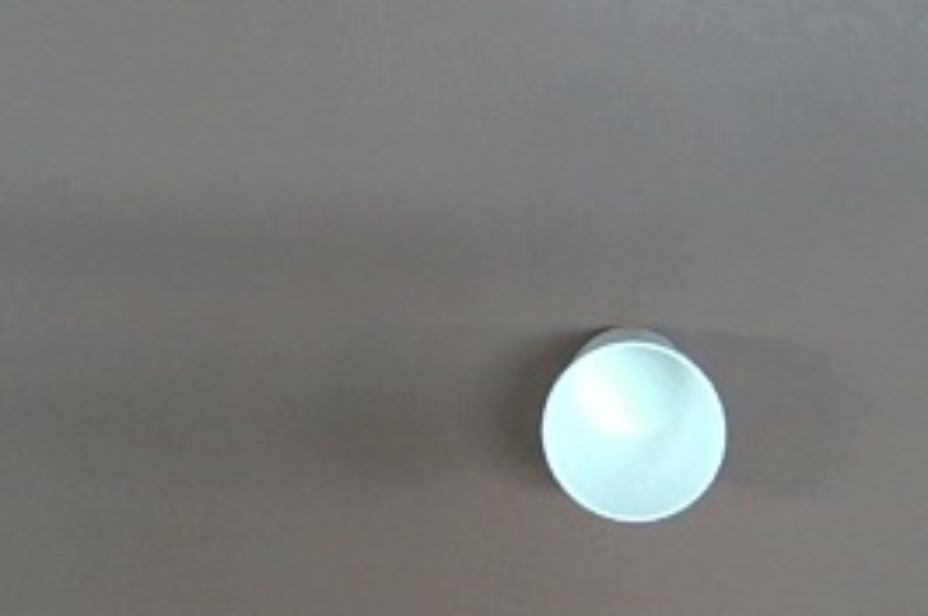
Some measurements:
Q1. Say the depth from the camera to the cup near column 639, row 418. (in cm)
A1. The camera is separated from the cup near column 639, row 418 by 56.5 cm.

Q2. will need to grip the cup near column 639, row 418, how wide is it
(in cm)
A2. A grasp on the cup near column 639, row 418 requires a jaw opening of about 7.5 cm.

